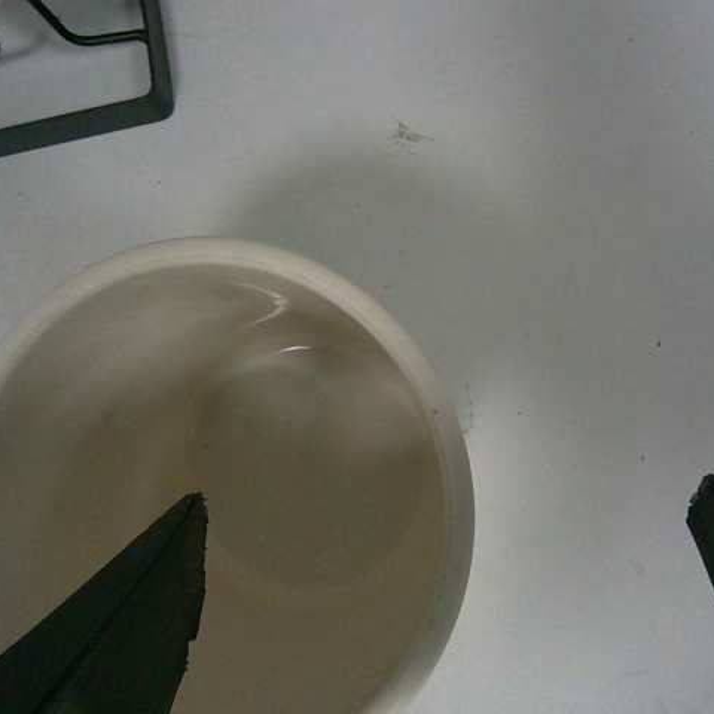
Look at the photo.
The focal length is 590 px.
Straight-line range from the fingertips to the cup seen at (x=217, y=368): 0.107m.
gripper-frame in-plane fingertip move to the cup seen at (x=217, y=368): Left: 0.058m; down: 0.025m.
